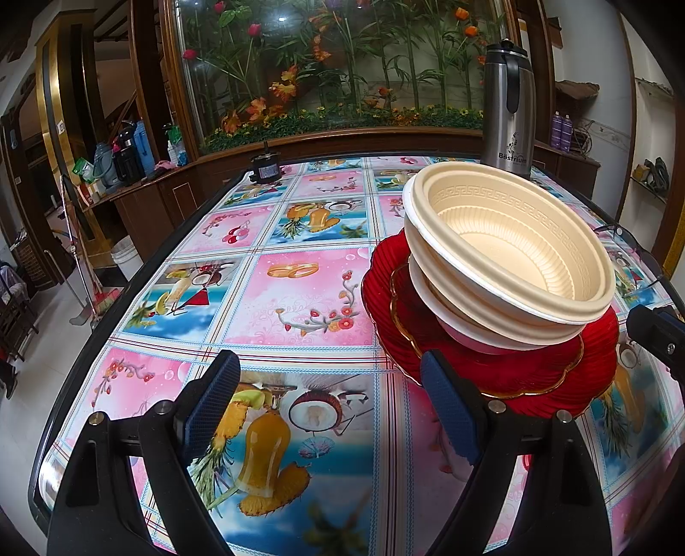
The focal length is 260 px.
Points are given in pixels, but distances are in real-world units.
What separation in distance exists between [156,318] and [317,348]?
0.602 ft

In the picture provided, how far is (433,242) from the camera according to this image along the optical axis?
0.348 ft

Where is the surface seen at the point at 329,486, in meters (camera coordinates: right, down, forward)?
(0.000, 0.114, 0.114)

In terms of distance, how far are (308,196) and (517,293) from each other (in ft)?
1.285

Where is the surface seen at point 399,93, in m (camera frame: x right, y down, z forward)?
(0.353, -0.942, 1.051)

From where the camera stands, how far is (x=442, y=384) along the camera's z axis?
0.088 metres

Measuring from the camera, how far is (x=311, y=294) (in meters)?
0.242

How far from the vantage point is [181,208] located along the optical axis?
1.300 metres

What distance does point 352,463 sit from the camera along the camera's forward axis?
12.4 centimetres

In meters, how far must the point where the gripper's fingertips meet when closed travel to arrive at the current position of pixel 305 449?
0.067

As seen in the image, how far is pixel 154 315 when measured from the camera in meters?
0.244

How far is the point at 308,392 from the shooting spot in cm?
16.5

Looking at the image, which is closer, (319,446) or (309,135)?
(319,446)

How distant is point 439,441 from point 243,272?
0.248m

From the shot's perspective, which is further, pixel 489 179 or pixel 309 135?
pixel 309 135

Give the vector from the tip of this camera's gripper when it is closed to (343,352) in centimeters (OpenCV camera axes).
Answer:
(1.1, 1.7, 5.7)

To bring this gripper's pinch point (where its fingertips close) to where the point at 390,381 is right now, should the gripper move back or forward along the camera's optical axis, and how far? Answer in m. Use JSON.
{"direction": "forward", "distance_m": 0.033}

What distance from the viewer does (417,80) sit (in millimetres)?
996

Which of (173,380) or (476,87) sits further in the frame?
(476,87)

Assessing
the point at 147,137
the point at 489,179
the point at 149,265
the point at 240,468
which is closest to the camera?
the point at 240,468

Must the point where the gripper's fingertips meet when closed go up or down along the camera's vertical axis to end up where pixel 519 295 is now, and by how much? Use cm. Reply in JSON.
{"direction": "up", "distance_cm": 2.9}

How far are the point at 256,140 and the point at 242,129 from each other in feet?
0.346

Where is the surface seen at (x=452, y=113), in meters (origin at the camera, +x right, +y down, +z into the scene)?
(0.642, -0.871, 1.065)

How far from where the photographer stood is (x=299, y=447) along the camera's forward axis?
135mm

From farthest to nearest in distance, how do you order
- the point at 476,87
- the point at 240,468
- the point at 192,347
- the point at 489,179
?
the point at 476,87
the point at 192,347
the point at 489,179
the point at 240,468

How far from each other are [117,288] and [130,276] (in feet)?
0.985

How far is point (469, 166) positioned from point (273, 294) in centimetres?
20.4
